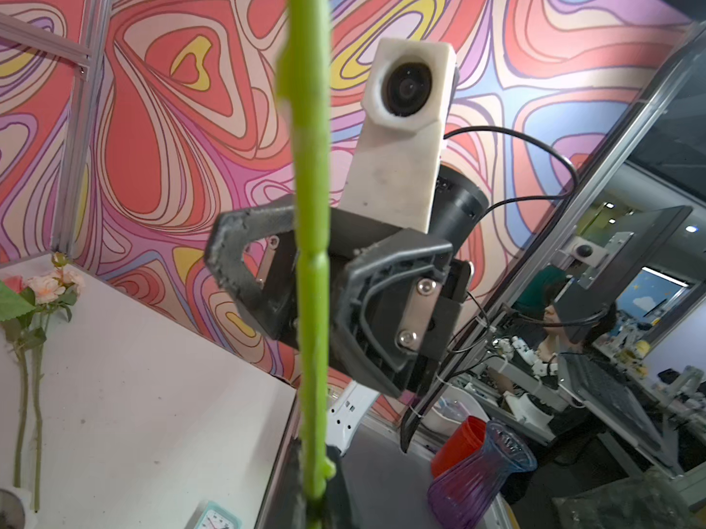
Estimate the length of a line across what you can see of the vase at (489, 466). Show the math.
Physical span ≈ 23.1 cm
Opposite edges: (437, 519), (518, 438)
Span in pixels = sqrt((518 - 437)^2 + (519 - 438)^2) = 115 px
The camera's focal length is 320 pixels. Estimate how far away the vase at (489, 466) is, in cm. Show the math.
Depth = focal length * physical span / span in pixels = 320 * 23.1 / 115 = 64.3 cm
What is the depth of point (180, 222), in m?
0.796
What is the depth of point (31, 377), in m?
0.546
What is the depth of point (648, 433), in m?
0.523
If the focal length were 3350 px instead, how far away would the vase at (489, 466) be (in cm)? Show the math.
Depth = focal length * physical span / span in pixels = 3350 * 23.1 / 115 = 672.9 cm
